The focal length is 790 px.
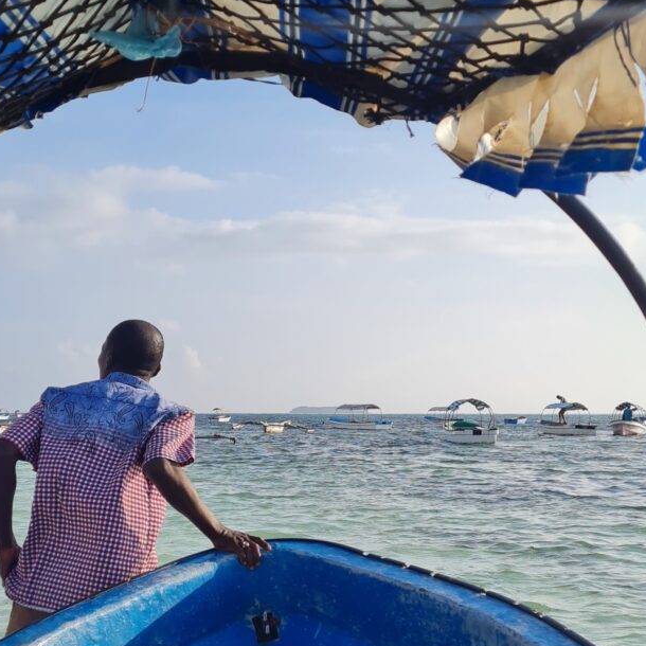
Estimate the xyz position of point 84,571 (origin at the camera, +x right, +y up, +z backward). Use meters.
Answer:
(-0.84, -0.88, -2.72)

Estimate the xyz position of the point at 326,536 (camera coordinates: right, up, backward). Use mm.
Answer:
(57, -3427, -12442)

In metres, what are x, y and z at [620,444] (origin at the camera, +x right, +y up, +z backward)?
(16.02, -6.60, -42.57)

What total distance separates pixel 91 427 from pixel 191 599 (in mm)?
694

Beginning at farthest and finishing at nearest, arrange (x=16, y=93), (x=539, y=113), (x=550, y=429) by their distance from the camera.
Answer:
(x=550, y=429)
(x=16, y=93)
(x=539, y=113)

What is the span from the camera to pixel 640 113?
211 centimetres

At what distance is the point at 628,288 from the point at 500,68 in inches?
35.7

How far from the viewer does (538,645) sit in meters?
2.12

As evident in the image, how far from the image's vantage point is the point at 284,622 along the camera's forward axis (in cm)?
267

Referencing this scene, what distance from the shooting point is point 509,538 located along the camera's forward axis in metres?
12.4

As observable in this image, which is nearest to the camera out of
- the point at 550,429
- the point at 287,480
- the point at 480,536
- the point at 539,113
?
the point at 539,113

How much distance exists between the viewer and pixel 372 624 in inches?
102

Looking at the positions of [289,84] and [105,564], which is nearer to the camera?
[105,564]

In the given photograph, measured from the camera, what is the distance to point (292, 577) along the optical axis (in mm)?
2752

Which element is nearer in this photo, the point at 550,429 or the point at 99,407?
the point at 99,407

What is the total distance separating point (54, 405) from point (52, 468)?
0.78 ft

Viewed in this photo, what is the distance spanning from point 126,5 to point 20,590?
2110 millimetres

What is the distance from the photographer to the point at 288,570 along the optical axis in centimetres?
277

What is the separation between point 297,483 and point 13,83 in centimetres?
1874

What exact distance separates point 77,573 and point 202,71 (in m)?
1.97

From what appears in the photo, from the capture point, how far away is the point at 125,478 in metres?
2.74

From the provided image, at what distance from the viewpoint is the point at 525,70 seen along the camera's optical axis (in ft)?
8.19
